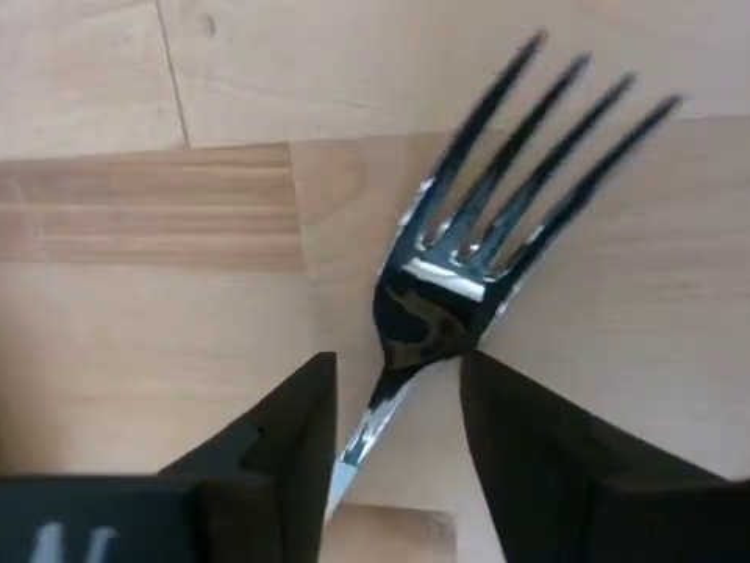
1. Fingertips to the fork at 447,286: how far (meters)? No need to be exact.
0.02 meters
